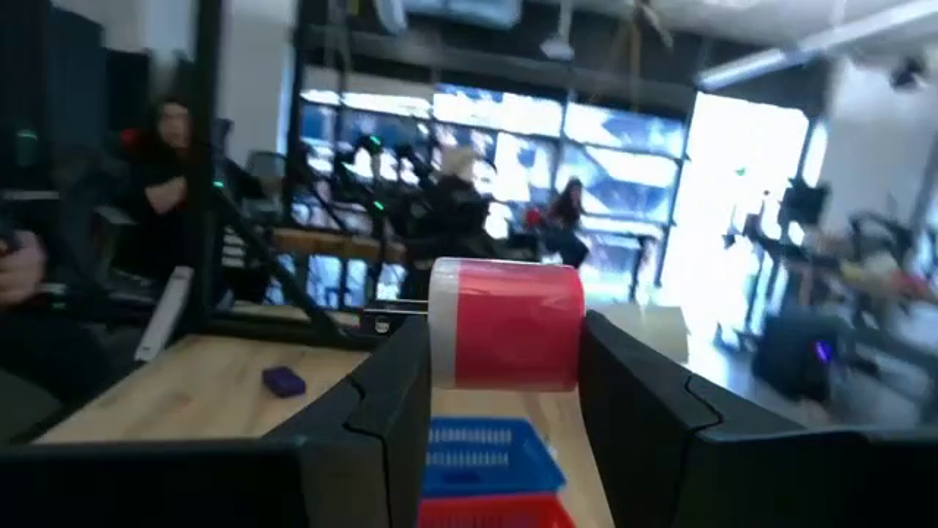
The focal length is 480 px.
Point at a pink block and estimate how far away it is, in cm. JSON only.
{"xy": [504, 321], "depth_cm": 10.4}
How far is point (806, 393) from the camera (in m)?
3.042
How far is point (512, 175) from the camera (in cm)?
415.1
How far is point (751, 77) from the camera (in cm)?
399.8
